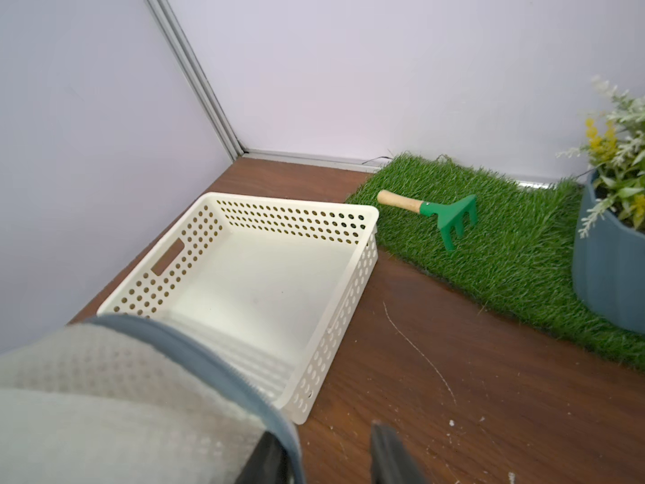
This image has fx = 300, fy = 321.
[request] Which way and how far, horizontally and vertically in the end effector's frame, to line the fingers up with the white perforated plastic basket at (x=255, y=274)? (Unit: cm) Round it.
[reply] 11 cm left; 14 cm down
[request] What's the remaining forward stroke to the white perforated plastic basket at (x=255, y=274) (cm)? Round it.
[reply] 40 cm
